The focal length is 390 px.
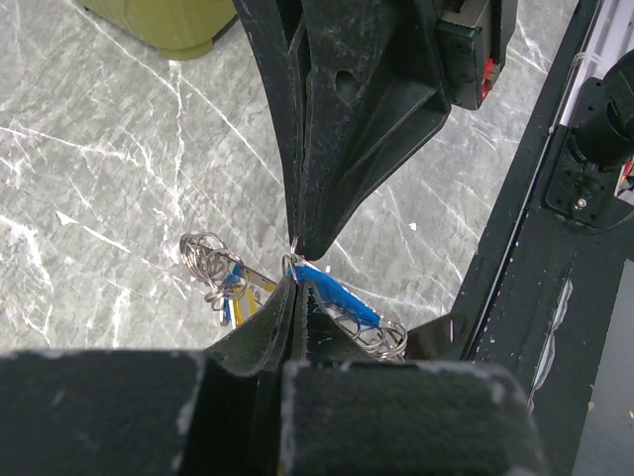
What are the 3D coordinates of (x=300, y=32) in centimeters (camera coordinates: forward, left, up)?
(10.2, 0.4, 5.5)

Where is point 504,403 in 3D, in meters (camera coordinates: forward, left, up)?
(0.031, -0.015, -0.013)

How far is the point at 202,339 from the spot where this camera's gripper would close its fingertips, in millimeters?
275

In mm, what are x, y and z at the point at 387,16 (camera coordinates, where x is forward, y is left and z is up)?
(89, -17, 52)

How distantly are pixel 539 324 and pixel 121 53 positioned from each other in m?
0.591

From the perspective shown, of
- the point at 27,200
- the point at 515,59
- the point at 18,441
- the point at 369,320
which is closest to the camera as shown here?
the point at 18,441

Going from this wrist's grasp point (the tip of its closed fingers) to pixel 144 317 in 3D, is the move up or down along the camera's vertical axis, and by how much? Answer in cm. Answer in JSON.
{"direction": "down", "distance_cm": 6.1}

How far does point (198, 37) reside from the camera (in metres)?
0.460

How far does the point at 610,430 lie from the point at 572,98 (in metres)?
0.381

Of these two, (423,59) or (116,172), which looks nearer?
(423,59)

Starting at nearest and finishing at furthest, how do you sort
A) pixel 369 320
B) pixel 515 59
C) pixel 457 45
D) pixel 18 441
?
pixel 18 441
pixel 457 45
pixel 369 320
pixel 515 59

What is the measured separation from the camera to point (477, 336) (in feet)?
1.297

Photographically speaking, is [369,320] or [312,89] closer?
[312,89]

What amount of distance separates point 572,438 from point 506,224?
0.220 metres

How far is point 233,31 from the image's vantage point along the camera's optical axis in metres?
0.509

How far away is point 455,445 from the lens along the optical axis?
29mm

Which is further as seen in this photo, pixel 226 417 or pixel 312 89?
pixel 312 89

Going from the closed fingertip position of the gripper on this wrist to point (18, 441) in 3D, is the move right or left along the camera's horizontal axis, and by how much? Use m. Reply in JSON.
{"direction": "left", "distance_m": 0.017}

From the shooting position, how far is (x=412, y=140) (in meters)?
0.148

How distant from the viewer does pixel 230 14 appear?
0.478 meters

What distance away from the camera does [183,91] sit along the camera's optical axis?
47.9 cm

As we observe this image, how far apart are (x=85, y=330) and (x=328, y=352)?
1.294 feet

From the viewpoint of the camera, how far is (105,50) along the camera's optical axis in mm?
496

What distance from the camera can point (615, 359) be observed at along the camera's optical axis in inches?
15.24

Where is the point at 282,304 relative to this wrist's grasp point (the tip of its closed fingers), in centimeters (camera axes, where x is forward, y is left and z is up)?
(-3.7, 0.4, -0.1)

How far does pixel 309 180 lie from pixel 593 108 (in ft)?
1.640

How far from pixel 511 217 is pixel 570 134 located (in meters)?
0.130
